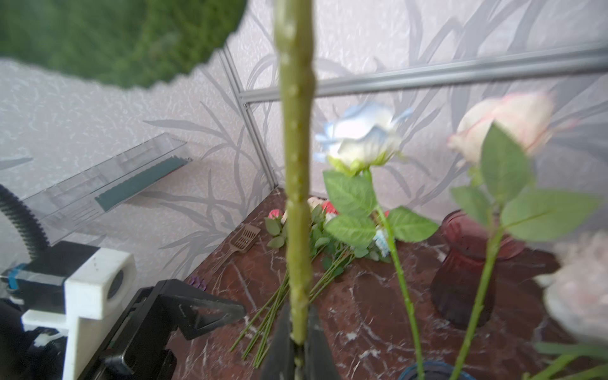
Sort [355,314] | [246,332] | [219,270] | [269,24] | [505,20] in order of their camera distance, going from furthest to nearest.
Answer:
[219,270], [269,24], [246,332], [355,314], [505,20]

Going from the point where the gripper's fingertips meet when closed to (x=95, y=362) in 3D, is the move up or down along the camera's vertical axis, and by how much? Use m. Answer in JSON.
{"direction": "down", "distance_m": 0.065}

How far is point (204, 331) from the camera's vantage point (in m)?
0.219

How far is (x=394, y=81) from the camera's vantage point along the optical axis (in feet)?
1.599

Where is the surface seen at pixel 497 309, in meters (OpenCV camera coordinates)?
(0.408, 0.224, 0.433)

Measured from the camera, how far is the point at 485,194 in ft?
0.652

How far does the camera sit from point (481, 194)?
0.197 m

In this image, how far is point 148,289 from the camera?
8.24 inches

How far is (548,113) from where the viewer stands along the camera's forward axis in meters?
0.175

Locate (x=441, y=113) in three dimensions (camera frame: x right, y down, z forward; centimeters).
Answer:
(33.8, -17.0, 49.5)

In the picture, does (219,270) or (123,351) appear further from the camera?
(219,270)

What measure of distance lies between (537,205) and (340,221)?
149 millimetres

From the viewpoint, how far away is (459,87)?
0.449 metres

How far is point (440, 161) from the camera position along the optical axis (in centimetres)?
55.8

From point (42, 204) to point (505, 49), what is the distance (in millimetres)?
1003

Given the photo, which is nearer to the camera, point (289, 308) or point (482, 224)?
point (289, 308)

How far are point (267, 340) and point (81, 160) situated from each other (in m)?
0.622

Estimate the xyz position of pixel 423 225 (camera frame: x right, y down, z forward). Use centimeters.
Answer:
(12.6, 3.2, 21.0)

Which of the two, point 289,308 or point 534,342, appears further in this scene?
point 534,342

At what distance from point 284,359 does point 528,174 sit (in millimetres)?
209

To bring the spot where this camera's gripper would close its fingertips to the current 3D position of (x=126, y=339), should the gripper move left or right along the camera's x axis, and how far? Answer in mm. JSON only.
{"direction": "left", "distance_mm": 128}

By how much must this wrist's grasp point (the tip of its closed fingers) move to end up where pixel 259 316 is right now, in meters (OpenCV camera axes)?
(-0.092, 0.253, 0.461)

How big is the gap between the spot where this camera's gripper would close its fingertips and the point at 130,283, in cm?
14.1

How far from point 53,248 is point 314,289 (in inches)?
20.64

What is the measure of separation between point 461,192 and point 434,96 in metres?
0.366

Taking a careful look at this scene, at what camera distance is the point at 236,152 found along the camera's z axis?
880 millimetres

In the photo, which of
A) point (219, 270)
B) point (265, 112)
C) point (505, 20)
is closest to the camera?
point (505, 20)
